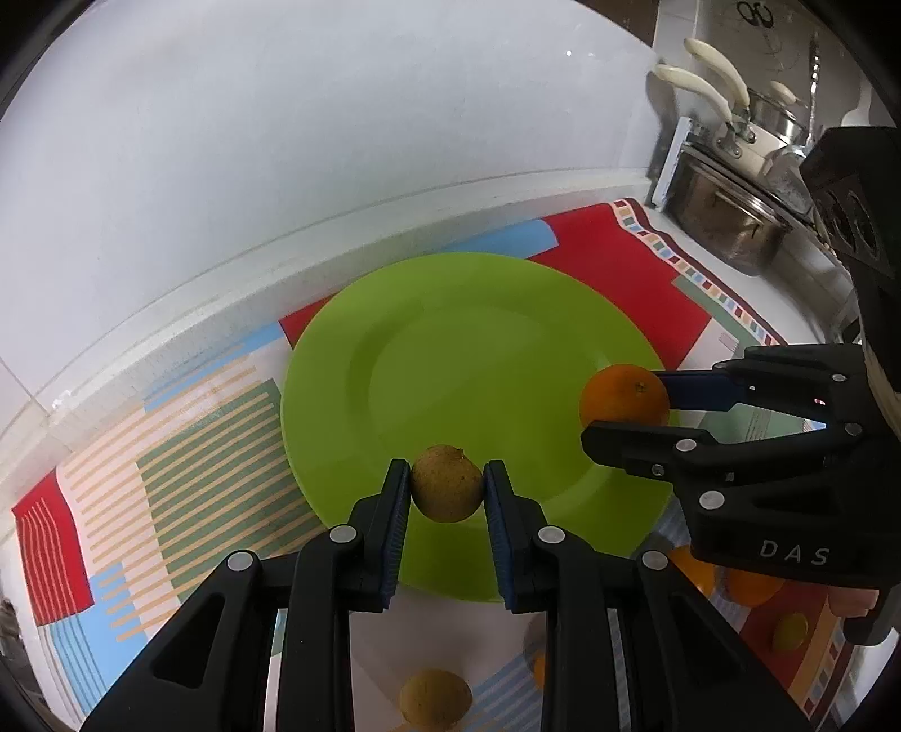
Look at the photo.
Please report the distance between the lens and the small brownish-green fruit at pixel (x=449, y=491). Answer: 0.104 metres
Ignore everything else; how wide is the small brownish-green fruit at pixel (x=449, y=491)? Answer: 0.023 metres
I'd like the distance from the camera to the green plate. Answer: 0.202 metres
